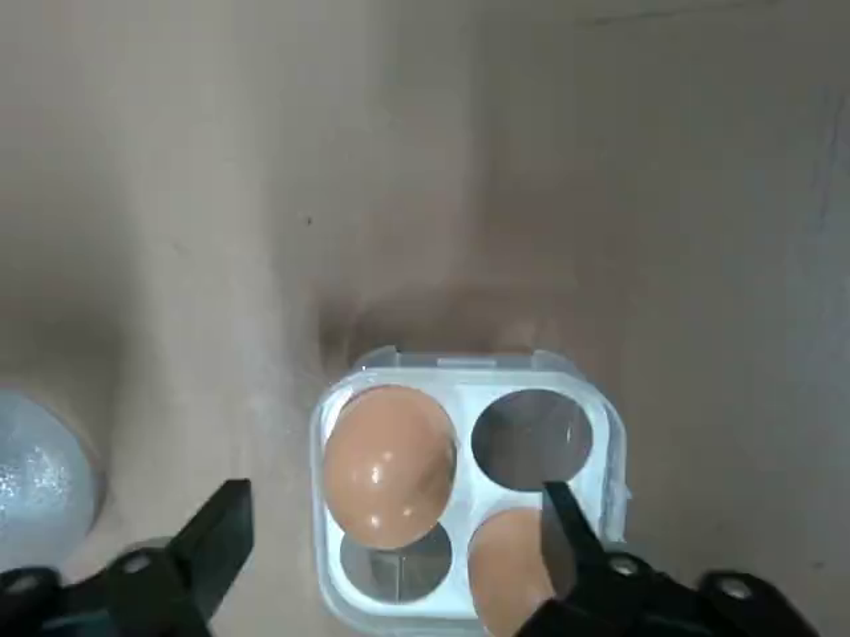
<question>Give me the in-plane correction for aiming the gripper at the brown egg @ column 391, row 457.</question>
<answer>Left 0.2 cm; up 1.5 cm.</answer>
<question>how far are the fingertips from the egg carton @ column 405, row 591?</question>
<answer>5.7 cm.</answer>
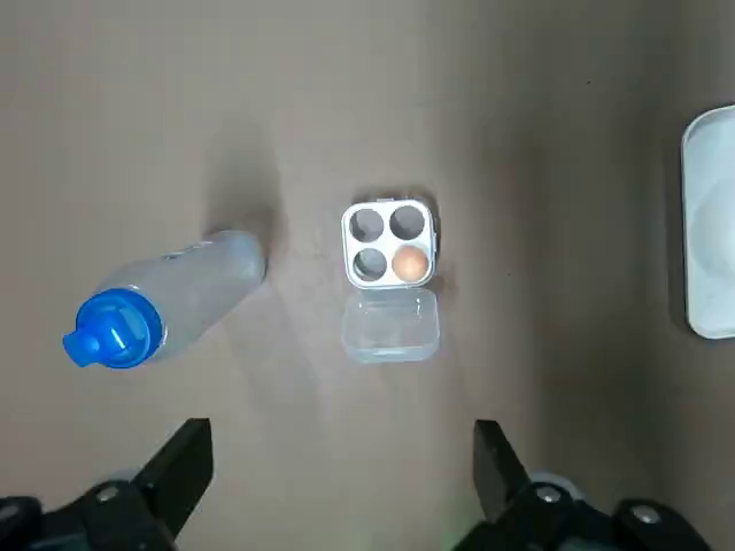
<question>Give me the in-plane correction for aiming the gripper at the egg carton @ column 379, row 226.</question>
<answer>Right 1.4 cm; up 6.8 cm.</answer>
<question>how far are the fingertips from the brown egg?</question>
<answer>36.6 cm.</answer>
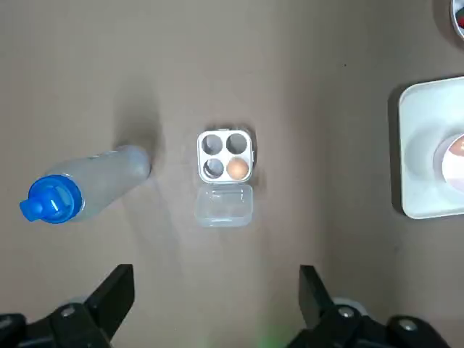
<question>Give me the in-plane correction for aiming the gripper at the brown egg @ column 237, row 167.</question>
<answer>Right 1.0 cm; up 2.3 cm.</answer>
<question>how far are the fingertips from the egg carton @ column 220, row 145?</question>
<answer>41.4 cm.</answer>
